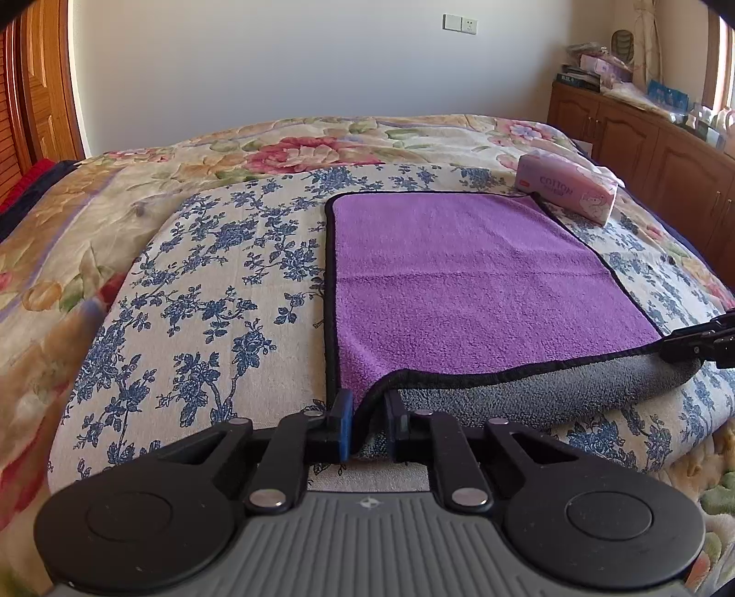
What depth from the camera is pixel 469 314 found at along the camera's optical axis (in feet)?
0.78

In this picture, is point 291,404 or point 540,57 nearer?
point 291,404

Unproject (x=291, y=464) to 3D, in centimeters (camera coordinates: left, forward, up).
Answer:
(1.8, 7.1, -3.3)

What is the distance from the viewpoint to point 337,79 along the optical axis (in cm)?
126.4

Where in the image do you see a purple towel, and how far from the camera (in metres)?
(464, 285), 0.262 metres

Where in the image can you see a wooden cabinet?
(643,137)

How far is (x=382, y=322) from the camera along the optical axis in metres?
0.23

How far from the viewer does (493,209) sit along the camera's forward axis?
0.38 metres

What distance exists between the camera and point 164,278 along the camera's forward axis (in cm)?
27.3

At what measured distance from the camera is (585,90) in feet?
3.69

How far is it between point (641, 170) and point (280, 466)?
1571 millimetres

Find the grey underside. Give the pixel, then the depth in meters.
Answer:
(528, 391), 0.167 meters

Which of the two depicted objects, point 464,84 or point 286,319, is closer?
point 286,319

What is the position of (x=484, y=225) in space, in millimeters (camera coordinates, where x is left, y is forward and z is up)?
(-122, 344, 99)

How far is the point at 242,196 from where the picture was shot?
0.41 meters

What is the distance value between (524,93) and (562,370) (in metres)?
1.84

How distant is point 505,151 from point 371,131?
319 millimetres

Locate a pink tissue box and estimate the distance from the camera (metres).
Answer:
(567, 185), 0.397 metres

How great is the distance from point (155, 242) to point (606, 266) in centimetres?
48.7

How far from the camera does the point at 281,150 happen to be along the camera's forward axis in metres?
0.62

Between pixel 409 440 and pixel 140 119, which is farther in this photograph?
pixel 140 119
